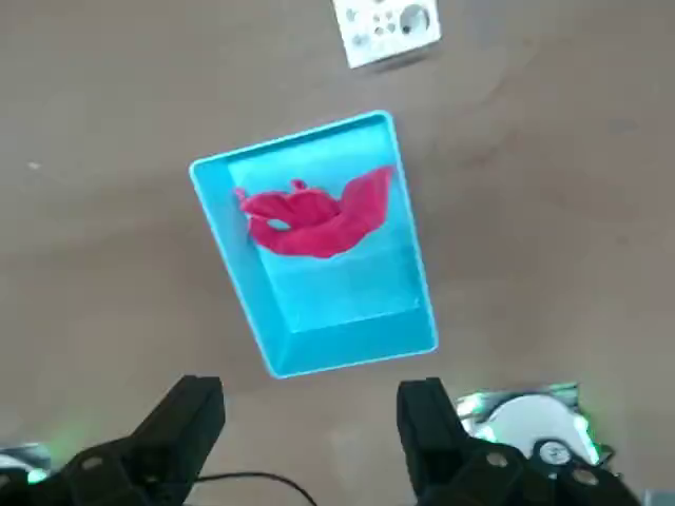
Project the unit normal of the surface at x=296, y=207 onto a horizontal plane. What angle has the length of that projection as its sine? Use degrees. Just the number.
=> 14
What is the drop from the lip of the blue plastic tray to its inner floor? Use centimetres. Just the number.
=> 10
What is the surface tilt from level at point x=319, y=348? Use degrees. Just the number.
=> 87
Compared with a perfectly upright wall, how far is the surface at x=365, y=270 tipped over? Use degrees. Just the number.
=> 89
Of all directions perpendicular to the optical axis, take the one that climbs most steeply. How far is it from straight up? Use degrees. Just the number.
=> 67
